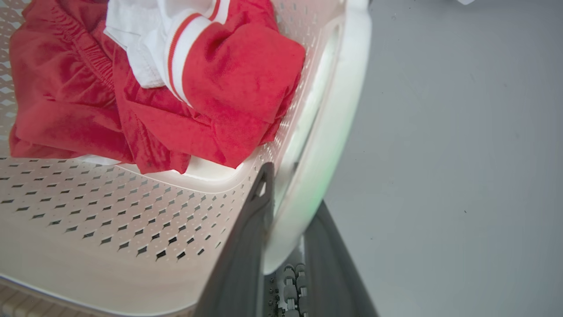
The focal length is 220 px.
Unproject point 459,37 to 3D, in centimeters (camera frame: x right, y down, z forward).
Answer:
(31.2, -20.6, 36.3)

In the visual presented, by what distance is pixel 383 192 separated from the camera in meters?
0.39

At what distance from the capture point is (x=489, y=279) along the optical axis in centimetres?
40.1

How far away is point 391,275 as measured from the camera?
39.8cm

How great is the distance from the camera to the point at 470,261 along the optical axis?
15.67 inches

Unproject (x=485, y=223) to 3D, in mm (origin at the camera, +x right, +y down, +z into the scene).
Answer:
(389, 126, 393)

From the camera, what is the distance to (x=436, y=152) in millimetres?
382

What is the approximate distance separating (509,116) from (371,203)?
300mm

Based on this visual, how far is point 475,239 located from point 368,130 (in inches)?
11.70

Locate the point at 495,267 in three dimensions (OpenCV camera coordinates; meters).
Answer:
(0.422, 0.217, 0.399)

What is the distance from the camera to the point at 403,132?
379mm

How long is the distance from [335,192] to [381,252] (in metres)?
0.14

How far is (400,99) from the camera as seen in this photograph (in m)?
0.37

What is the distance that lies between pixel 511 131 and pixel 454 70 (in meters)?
0.16

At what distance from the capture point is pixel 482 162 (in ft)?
1.26

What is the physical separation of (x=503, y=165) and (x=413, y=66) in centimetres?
25.4

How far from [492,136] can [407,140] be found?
0.16 meters

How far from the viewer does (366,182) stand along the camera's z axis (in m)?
0.39
